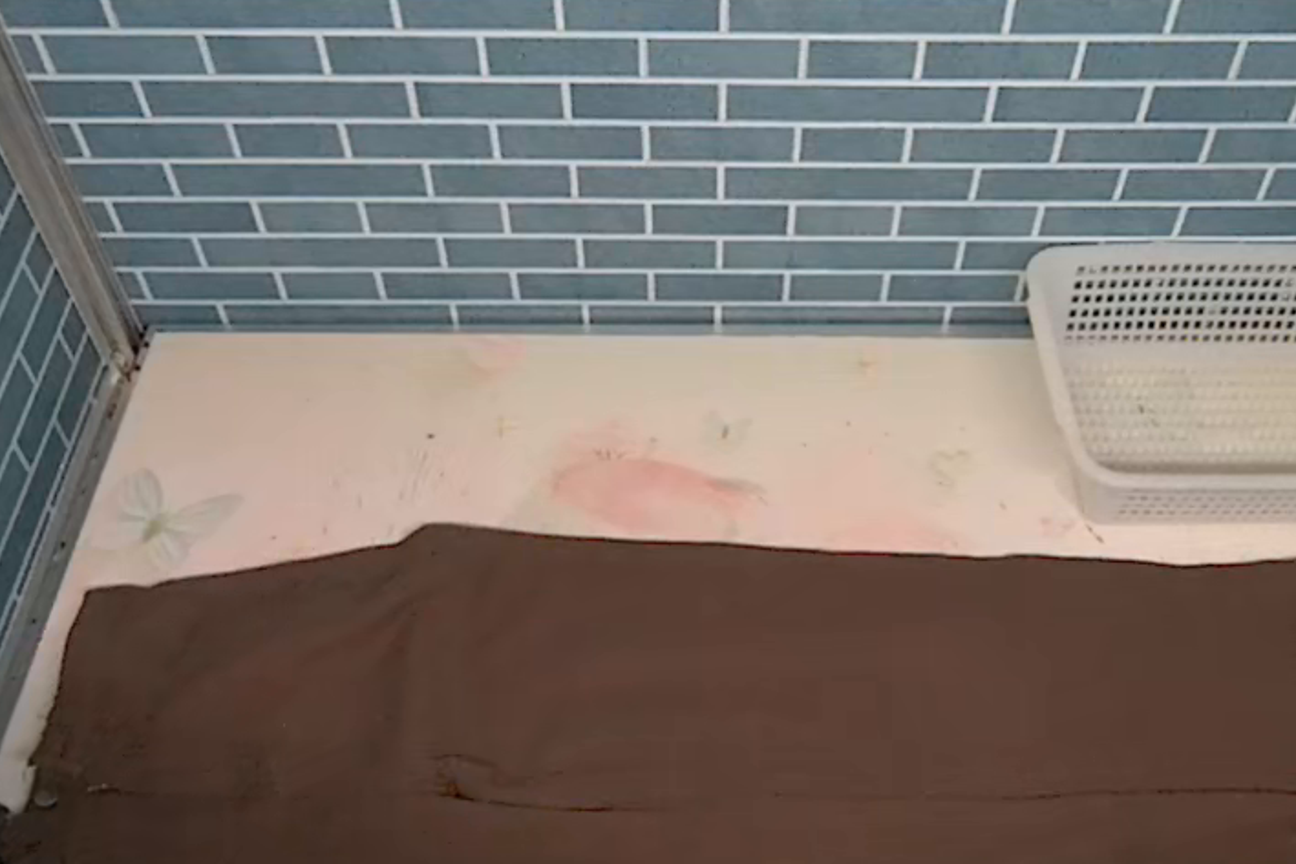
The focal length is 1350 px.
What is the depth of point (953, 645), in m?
1.017
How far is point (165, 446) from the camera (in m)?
1.157
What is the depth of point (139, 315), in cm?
125.2
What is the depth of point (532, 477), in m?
1.131
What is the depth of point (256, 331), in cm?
126.1
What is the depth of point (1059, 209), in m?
1.168
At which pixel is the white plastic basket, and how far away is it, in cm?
(1189, 382), 120.0 cm
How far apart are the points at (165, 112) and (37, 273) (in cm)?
18.8
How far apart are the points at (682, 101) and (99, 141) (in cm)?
48.3
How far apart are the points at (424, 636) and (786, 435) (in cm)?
35.9
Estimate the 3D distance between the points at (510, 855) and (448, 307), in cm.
54.3
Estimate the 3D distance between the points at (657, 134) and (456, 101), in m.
0.164
